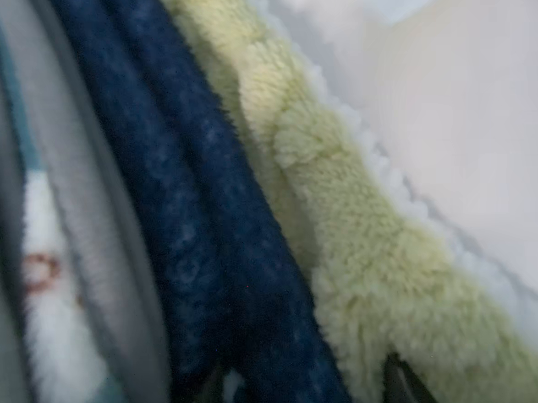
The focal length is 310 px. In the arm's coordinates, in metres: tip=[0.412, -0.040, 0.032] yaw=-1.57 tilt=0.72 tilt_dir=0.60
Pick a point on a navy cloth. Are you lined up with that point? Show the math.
Navy cloth: pixel (113, 14)
Spot straight below the gripper: (294, 363)
Error right in the picture ≈ -0.049 m
Error up in the picture ≈ 0.102 m
Picture right, in the arm's axes = (cos(yaw), sin(yaw)) = (cos(-1.57), sin(-1.57)) = (0.001, -1.000)
Picture up, in the arm's axes = (-sin(yaw), cos(yaw)) = (1.000, 0.001)
Move = error right · picture right + error up · picture up = -0.049 · (0.001, -1.000) + 0.102 · (1.000, 0.001) = (0.102, 0.049) m
Target = tip + move = (0.412, -0.040) + (0.102, 0.049) = (0.514, 0.009) m
Length of the move = √(0.102² + 0.049²) = 0.113 m
Lined up (within 0.02 m)? 0.113 ≥ 0.02, so no
